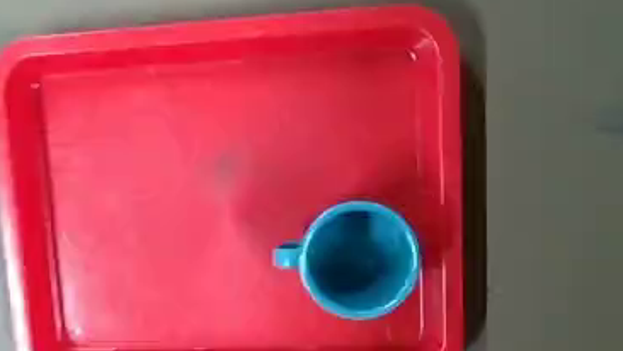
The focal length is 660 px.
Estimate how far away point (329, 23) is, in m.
0.44
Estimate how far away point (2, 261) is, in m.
0.53
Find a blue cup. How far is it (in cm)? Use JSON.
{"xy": [361, 261], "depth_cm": 48.8}
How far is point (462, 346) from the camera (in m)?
0.46
